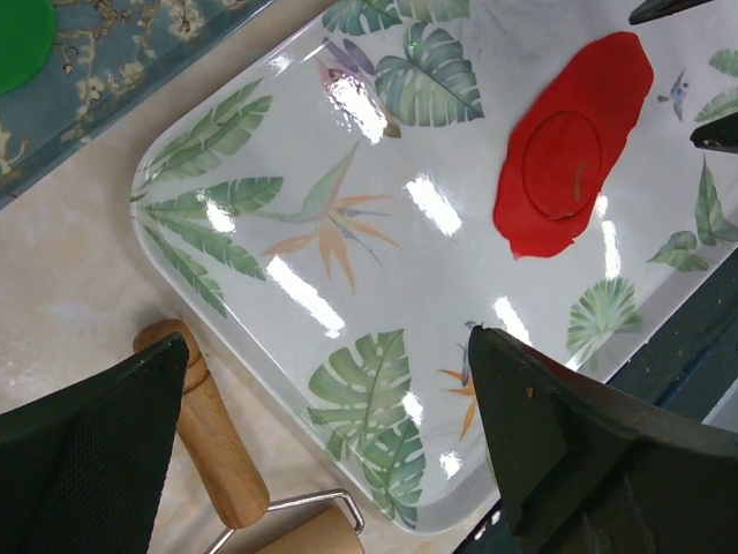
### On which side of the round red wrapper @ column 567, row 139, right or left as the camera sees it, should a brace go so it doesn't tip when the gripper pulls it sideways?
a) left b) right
a) left

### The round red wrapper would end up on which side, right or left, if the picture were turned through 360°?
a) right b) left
a) right

